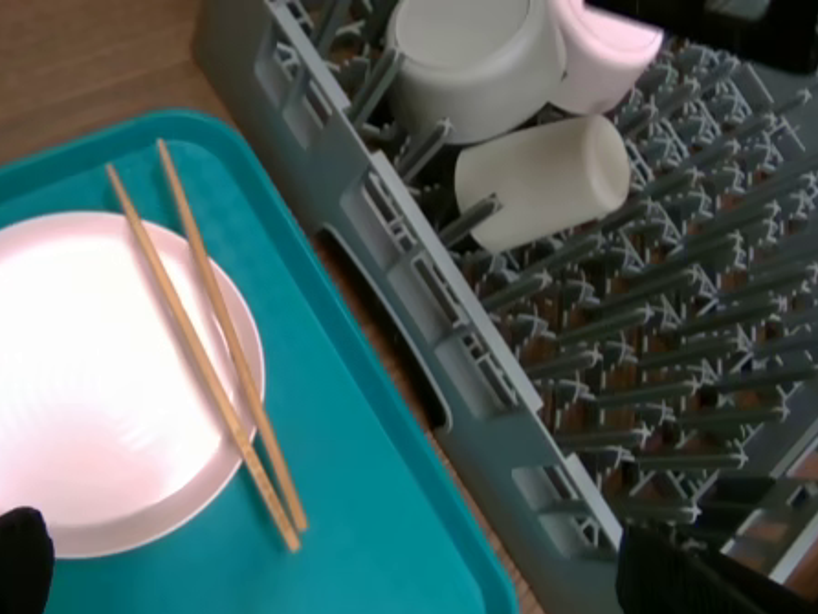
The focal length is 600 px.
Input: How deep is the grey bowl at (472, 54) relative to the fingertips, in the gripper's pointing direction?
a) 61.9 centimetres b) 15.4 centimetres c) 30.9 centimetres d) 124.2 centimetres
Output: c) 30.9 centimetres
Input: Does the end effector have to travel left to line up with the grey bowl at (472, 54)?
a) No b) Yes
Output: a) No
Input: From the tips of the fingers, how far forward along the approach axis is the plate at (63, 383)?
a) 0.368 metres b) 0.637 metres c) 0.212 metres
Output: c) 0.212 metres
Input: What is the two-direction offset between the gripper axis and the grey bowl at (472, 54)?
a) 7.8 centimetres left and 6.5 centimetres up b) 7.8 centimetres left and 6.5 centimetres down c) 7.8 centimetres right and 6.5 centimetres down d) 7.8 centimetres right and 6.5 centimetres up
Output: d) 7.8 centimetres right and 6.5 centimetres up
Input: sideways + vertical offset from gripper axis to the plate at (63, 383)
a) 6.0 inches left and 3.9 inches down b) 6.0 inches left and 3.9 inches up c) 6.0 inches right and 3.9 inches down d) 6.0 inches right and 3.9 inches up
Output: a) 6.0 inches left and 3.9 inches down
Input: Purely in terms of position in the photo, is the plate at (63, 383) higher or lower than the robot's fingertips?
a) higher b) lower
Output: a) higher
